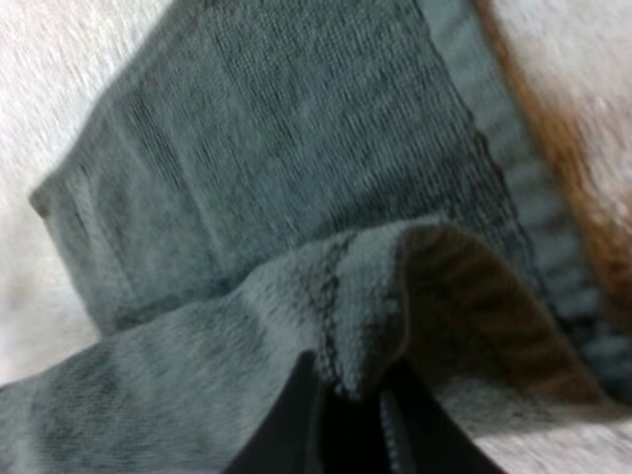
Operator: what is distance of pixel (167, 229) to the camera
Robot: Somewhere near 20.2 cm.
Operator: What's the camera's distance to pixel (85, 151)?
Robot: It's about 29.7 cm away.
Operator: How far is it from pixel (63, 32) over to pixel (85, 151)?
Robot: roughly 5.6 cm
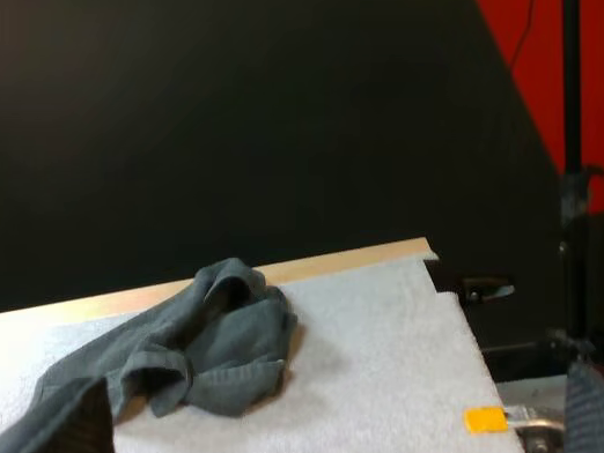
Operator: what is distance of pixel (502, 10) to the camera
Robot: Somewhere near 115.5 cm.
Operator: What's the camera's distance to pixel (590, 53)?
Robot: It's about 117.4 cm away.
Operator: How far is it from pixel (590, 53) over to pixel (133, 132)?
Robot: roughly 78.9 cm
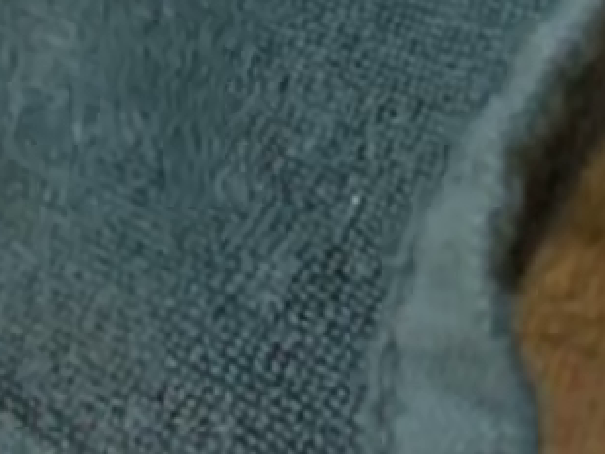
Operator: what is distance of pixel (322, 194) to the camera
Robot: Somewhere near 14.7 cm.
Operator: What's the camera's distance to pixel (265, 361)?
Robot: It's about 14.9 cm away.
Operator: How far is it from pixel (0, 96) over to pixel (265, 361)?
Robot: roughly 5.5 cm
